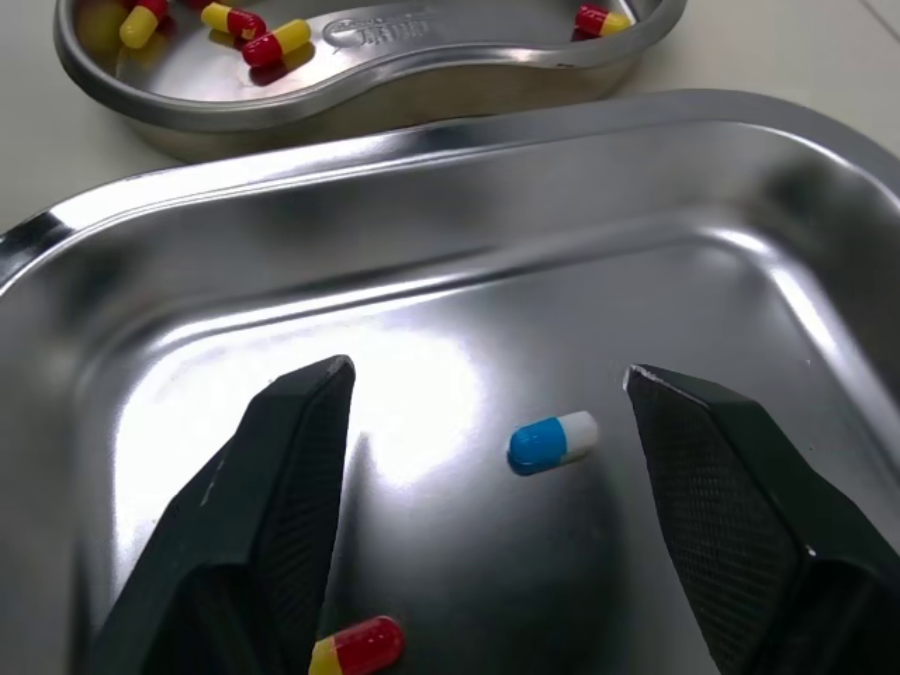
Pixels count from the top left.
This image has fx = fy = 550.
Assuming the lens faces north, is the red-and-yellow capsule located at x=260, y=52 east or west of the red-yellow capsule located at x=592, y=24?
west
Dragging both straight at the camera, does the blue-white capsule located at x=554, y=442 reach it after the red-yellow capsule located at x=592, y=24?
no
Is the red-and-yellow capsule located at x=260, y=52 farther from the left or right edge of the photo?
right
If the camera turned toward the red-yellow capsule located at x=592, y=24 and badly overshot, from which edge of the view would the red-yellow capsule located at x=592, y=24 leave, left or right?
left
Suppose both were swapped for identical balls at the same spots. Which ball would appear larger, the blue-white capsule located at x=554, y=442 or the red-yellow capsule located at x=592, y=24?
the blue-white capsule
